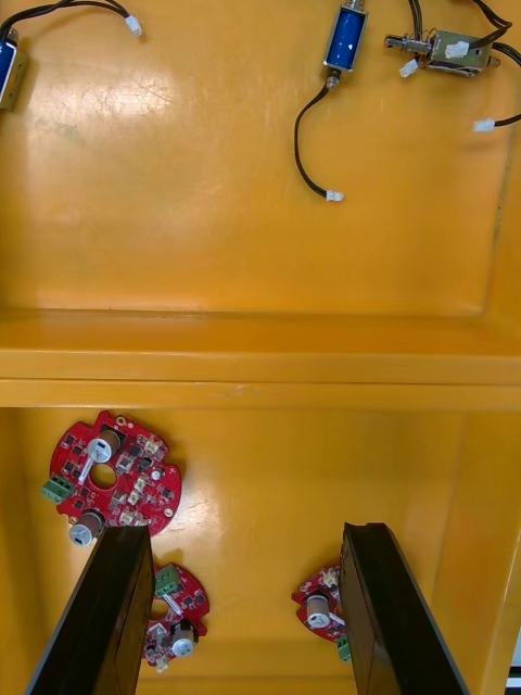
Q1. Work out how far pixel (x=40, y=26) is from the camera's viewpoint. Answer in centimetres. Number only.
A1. 21.9

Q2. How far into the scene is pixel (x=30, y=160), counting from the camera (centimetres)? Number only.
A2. 23.7

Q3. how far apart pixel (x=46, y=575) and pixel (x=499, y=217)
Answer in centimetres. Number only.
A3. 39.6

